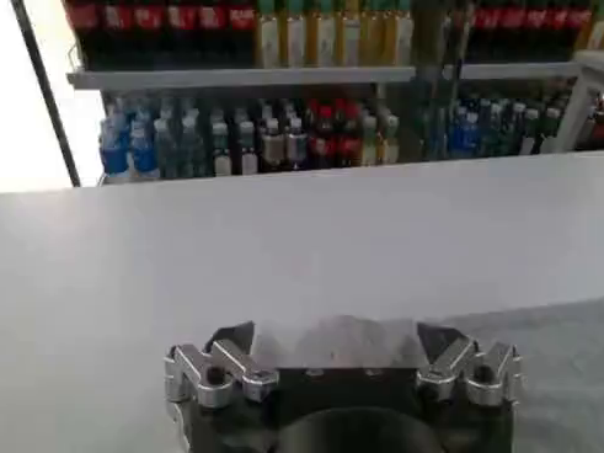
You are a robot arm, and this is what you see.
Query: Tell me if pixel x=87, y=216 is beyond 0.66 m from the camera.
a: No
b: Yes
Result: a
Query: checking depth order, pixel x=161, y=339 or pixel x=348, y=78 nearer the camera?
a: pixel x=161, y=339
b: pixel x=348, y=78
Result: a
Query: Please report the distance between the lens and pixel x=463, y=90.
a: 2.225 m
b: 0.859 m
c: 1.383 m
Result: c
